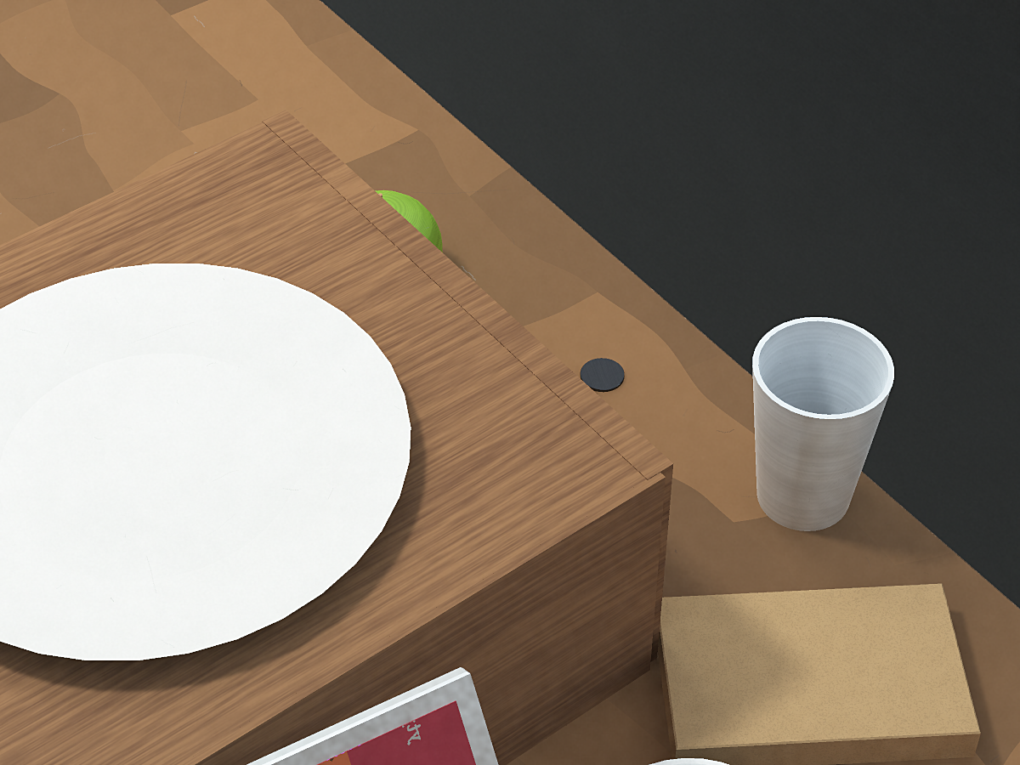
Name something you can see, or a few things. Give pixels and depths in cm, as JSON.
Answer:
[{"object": "cup", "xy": [809, 444], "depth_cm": 104.9}, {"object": "box", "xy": [815, 677], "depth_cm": 102.0}]

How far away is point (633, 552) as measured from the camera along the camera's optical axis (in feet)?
3.164

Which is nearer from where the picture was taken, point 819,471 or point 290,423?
point 290,423

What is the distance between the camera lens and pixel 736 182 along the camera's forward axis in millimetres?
1589

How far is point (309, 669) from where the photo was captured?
2.849 feet

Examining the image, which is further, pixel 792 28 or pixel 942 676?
pixel 792 28

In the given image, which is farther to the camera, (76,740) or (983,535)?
(983,535)

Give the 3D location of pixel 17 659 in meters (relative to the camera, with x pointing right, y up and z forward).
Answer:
(-0.207, -0.116, 0.872)

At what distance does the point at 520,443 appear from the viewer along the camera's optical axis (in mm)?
955

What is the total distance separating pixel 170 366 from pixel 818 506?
1.142ft

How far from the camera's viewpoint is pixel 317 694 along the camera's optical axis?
863 millimetres

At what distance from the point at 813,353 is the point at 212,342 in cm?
31.7

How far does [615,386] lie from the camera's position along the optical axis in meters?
1.181

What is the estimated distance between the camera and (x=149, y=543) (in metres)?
0.909

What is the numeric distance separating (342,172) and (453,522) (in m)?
0.243

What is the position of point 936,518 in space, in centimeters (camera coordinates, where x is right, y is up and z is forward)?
(32.3, -10.3, 157.3)

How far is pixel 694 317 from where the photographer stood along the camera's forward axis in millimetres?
1734

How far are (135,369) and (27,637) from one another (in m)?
0.165
